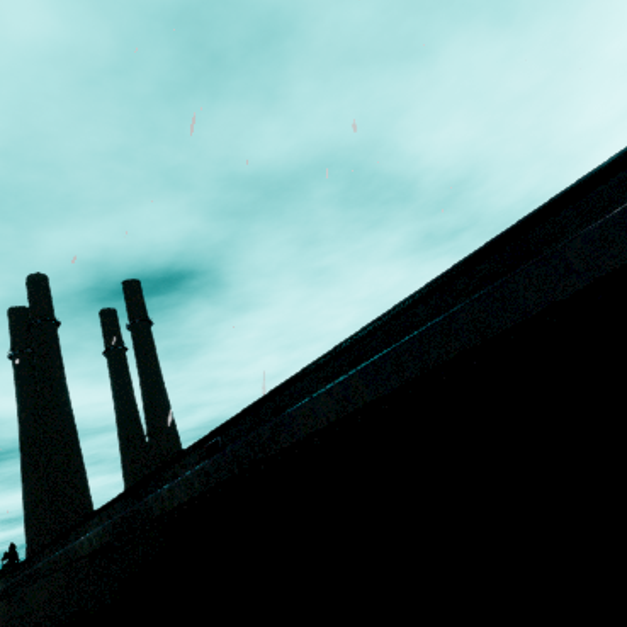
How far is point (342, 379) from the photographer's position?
1.80 m

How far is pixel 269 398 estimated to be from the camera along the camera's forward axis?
2.17 metres

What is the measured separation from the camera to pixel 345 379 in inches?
70.2

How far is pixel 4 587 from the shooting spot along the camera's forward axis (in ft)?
17.7

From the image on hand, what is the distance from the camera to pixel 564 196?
1226 millimetres

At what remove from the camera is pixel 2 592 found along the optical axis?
5435 mm

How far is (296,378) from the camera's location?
2006 millimetres

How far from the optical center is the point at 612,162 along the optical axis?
1136 millimetres

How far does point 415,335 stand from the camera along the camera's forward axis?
1559mm
